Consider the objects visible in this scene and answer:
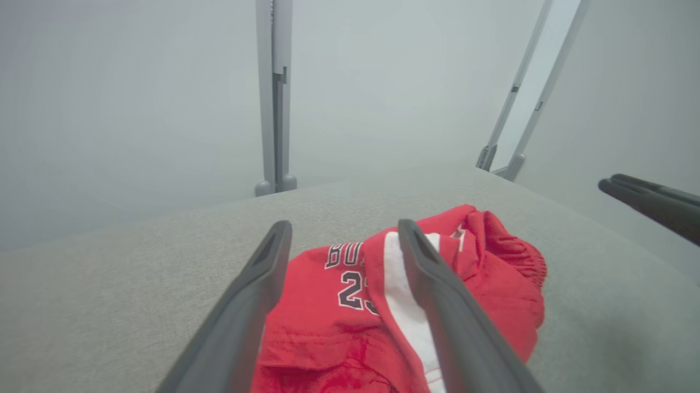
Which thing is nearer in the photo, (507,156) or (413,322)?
(413,322)

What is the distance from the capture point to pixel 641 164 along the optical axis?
2.425 feet

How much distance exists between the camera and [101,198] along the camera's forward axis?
1.649 feet

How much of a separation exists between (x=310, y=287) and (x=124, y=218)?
0.562m

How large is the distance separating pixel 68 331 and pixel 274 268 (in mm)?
229

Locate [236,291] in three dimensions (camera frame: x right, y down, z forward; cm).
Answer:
(-3.0, 2.2, 7.2)

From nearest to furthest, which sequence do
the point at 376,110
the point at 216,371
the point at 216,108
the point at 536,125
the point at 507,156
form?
the point at 216,371 < the point at 216,108 < the point at 376,110 < the point at 536,125 < the point at 507,156

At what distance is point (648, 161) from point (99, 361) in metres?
1.195

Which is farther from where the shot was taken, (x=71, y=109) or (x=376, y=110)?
(x=376, y=110)

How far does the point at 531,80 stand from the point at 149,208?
1.356 metres

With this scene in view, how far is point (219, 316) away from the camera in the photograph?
64 millimetres

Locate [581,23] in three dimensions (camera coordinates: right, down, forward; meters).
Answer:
(0.765, -0.610, 0.832)

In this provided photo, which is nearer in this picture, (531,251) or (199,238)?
(531,251)

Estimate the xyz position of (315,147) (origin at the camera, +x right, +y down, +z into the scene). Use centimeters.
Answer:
(-9.2, -16.9, 74.0)

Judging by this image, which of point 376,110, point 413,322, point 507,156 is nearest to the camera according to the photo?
point 413,322

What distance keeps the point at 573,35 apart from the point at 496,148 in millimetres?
493

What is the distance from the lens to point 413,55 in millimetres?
755

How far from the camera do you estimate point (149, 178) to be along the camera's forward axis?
1.755ft

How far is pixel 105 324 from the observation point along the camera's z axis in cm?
19.7

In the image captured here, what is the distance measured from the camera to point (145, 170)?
523mm

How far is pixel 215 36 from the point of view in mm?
483

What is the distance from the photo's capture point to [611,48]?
2.508ft

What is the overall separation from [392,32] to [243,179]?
1.759 ft
